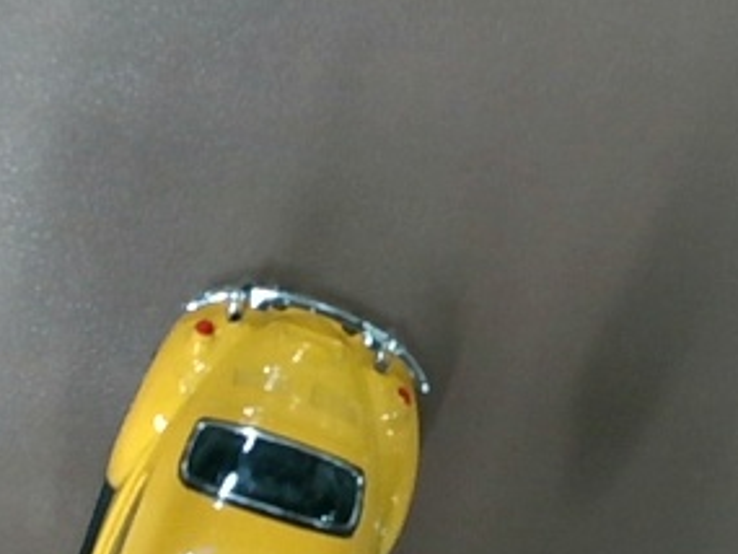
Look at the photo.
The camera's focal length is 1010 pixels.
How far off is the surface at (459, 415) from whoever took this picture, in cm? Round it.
Roughly 17 centimeters
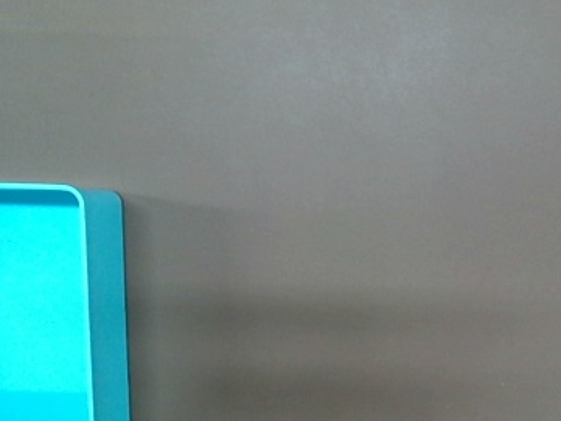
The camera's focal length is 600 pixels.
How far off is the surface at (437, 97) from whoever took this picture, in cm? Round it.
Roughly 54 centimeters
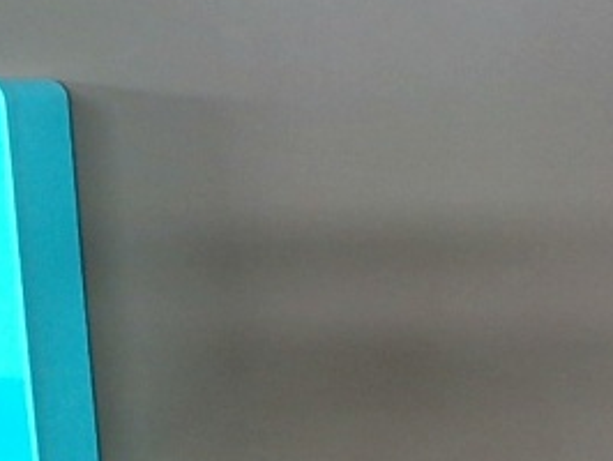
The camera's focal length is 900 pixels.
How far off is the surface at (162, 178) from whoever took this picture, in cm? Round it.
Roughly 59 centimeters
